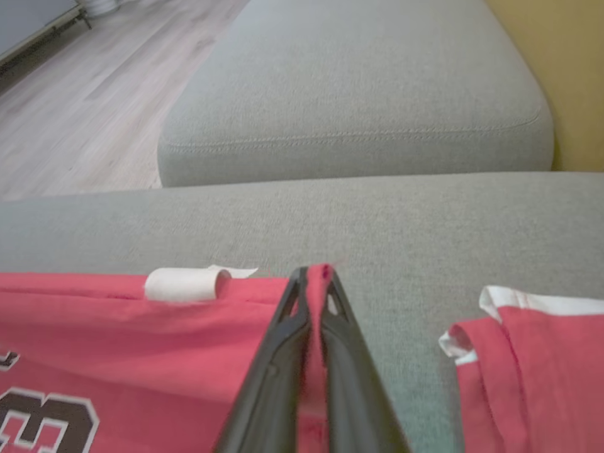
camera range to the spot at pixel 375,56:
445 millimetres
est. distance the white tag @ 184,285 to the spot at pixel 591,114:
464 millimetres
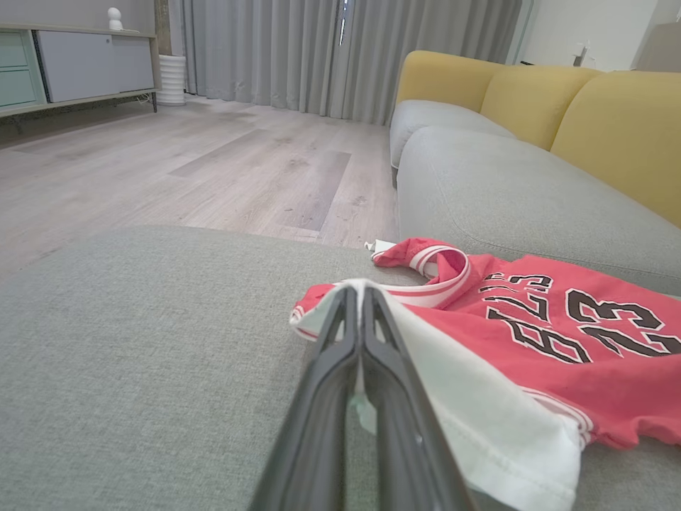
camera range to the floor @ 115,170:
1492 millimetres
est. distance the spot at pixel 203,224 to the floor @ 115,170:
635 millimetres
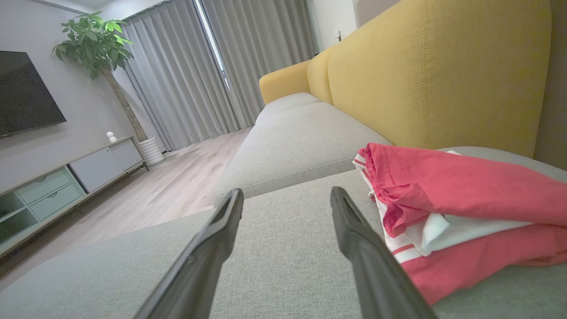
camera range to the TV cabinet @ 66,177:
1854 millimetres
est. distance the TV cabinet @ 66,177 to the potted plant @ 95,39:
1704 millimetres
